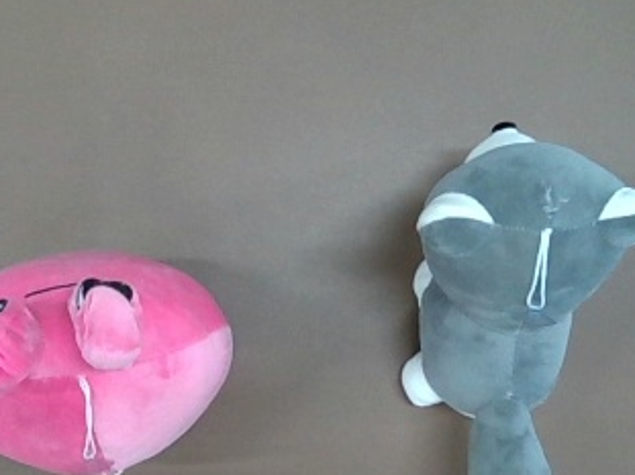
| depth to point (x=76, y=233) (centimeters) | 58.9 |
| point (x=145, y=288) depth value (centimeters) | 46.5 |
| point (x=446, y=145) depth (centimeters) | 60.6 |
